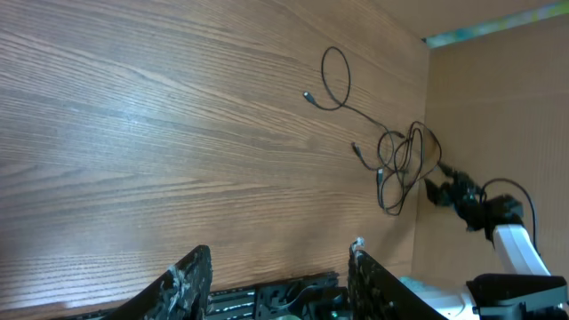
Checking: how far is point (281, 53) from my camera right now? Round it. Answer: About 62 cm from the camera.
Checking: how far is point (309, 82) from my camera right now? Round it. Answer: About 67 cm from the camera.
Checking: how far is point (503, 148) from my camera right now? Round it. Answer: About 83 cm from the camera.
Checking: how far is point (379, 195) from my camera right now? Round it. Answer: About 85 cm from the camera.
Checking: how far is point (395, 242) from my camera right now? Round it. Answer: About 91 cm from the camera.
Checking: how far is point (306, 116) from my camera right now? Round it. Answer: About 67 cm from the camera.
